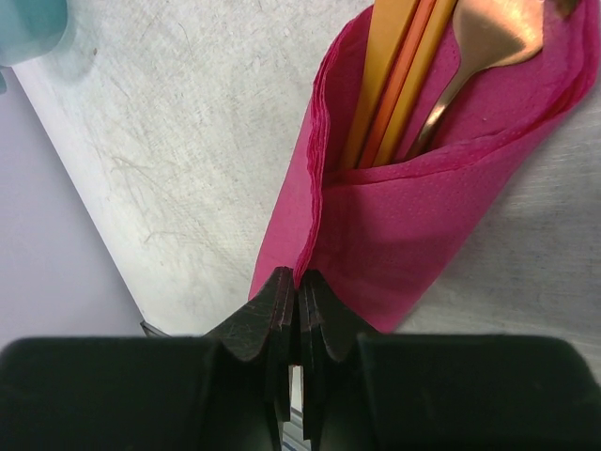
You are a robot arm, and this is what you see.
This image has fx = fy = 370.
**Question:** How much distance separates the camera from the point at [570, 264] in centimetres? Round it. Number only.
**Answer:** 11

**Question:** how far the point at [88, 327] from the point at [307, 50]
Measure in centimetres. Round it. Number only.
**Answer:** 70

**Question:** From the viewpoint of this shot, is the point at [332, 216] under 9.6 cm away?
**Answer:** No.

